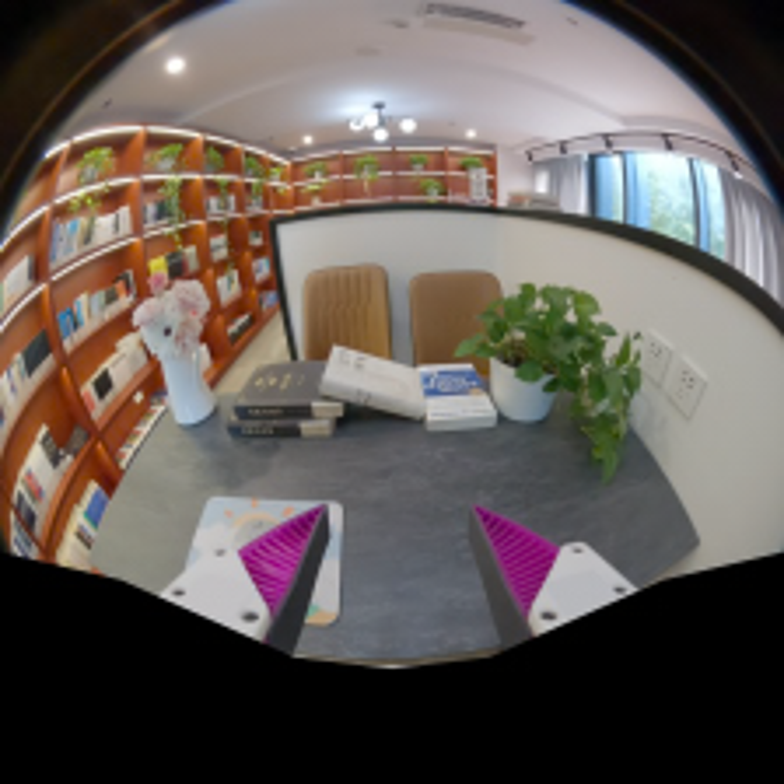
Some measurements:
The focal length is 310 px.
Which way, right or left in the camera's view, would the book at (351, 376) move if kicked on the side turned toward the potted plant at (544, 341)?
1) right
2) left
2)

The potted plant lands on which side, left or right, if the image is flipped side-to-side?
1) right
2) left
2)

